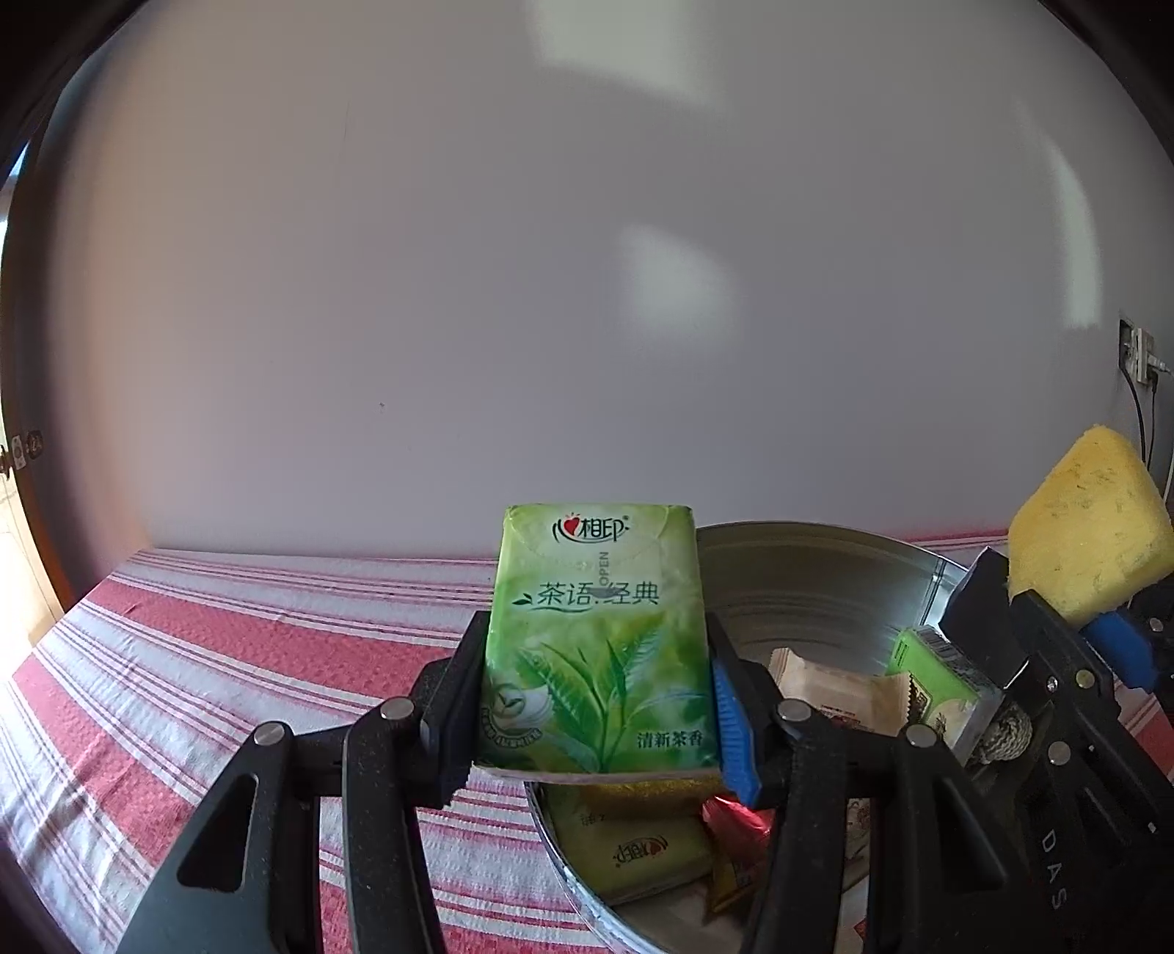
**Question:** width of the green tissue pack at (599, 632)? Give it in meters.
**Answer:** About 0.05 m, judging by the image.

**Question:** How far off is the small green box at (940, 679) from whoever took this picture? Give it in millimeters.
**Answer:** Roughly 140 mm from the viewpoint.

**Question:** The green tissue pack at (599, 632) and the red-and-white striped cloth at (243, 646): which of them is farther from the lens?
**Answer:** I think the red-and-white striped cloth.

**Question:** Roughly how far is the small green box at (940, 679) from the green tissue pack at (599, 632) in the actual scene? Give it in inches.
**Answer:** About 6 in apart.

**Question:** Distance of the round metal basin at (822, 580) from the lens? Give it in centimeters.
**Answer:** Roughly 26 cm.

